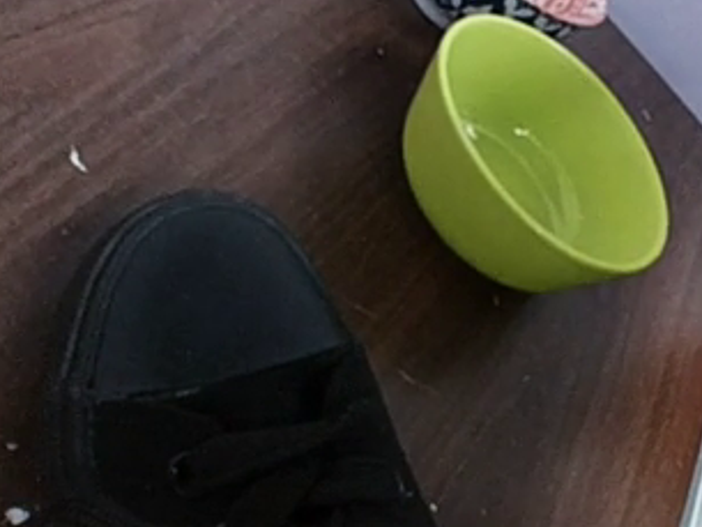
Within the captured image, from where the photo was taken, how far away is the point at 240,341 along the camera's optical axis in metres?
0.171

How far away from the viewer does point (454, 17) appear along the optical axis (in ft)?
1.072

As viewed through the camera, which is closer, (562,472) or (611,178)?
(562,472)

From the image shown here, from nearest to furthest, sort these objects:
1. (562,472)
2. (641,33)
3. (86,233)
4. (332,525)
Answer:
(332,525)
(86,233)
(562,472)
(641,33)

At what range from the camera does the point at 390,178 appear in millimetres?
288

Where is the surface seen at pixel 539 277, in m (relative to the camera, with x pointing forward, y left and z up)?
(0.259, -0.064, -0.005)

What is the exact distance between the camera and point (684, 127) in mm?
472

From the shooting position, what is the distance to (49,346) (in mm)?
188

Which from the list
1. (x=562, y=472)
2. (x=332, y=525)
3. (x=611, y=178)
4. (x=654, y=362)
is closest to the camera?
(x=332, y=525)

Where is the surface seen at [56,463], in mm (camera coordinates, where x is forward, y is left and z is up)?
(151, 62, -41)

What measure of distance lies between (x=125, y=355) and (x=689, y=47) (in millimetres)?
522

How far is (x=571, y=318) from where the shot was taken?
1.009 ft

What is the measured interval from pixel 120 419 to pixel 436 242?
158 mm

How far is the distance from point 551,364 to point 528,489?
2.16 inches

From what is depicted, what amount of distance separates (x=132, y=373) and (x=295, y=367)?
37 millimetres

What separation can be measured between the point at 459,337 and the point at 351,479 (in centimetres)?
11.8

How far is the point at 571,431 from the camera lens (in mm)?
275

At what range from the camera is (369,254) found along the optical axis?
10.40 inches

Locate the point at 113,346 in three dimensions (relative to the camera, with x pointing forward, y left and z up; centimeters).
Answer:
(16.1, 5.1, -1.7)

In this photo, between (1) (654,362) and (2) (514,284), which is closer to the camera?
(2) (514,284)

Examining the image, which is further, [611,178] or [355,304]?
[611,178]

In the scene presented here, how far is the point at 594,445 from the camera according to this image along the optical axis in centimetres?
27.8
